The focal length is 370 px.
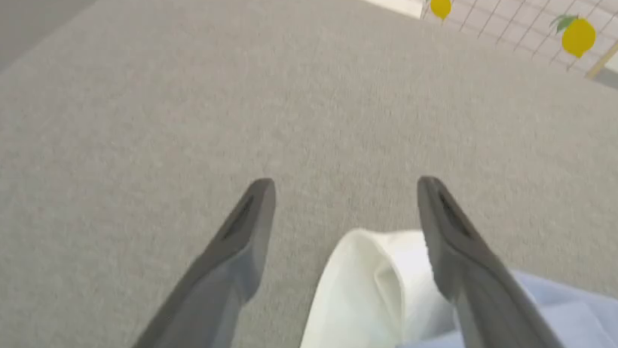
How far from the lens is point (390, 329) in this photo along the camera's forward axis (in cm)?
21.0

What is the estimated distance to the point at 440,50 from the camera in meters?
0.379

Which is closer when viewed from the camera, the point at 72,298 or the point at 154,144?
the point at 72,298

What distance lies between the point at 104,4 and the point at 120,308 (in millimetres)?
296

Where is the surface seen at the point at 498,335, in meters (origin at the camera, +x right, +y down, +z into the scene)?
(0.033, 0.028, 0.063)

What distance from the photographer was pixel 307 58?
1.076ft

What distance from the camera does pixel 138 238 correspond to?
219 millimetres

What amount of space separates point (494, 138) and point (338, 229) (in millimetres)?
168

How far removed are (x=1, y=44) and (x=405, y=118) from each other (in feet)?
2.963

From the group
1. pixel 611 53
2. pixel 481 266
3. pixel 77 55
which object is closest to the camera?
pixel 481 266

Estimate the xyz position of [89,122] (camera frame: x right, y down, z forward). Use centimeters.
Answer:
(-15.3, -3.6, 26.3)

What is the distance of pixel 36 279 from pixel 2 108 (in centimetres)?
14.1

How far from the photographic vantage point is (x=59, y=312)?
0.195 metres

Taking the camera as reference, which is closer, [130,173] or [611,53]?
[130,173]

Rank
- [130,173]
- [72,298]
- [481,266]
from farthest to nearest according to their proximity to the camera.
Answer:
[130,173] → [72,298] → [481,266]

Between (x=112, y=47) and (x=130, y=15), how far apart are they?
5.2 centimetres

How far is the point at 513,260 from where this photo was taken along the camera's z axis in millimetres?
242

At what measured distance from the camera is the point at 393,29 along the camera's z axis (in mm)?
387

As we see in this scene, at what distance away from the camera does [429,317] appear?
191mm

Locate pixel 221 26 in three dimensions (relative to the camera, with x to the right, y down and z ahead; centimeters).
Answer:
(-8.1, -13.7, 34.2)

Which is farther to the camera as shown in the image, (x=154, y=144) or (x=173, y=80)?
(x=173, y=80)

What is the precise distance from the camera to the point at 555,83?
0.386 m

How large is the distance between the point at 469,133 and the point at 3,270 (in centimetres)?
32.8
